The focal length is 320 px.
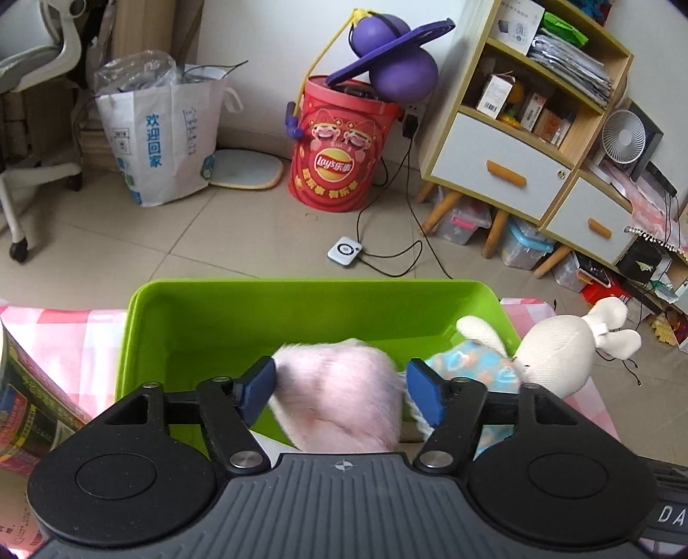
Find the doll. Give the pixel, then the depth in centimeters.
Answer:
(555, 353), 15.3 centimeters

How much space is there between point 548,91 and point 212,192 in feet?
3.383

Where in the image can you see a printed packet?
(26, 409)

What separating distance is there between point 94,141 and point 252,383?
3.562 feet

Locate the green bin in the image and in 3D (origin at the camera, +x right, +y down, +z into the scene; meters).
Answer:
(301, 286), at (-0.024, -0.002, 0.189)

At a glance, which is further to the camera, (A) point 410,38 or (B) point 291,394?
(A) point 410,38

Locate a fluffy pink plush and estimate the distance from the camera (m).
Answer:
(340, 396), 0.125 m

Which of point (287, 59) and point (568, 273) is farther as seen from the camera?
point (568, 273)

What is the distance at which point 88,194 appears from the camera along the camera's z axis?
0.717 meters

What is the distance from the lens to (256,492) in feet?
0.161

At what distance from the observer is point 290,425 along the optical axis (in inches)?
5.10

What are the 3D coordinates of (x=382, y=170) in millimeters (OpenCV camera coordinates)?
(126, -377, 959)

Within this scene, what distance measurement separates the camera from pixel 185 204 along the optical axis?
789 millimetres

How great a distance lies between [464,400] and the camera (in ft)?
0.281

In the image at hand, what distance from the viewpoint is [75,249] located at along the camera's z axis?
589 mm

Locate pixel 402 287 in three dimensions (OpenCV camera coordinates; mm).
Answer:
(40, -2, 214)

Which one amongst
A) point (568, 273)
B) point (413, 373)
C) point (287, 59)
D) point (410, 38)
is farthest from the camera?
point (568, 273)

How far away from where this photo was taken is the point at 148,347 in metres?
0.152

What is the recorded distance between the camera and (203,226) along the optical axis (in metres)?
0.750

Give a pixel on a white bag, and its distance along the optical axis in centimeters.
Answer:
(164, 138), 64.1 centimeters

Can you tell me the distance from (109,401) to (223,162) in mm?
934

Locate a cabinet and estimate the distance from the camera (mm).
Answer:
[508, 151], 660 mm

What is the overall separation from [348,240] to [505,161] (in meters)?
0.453
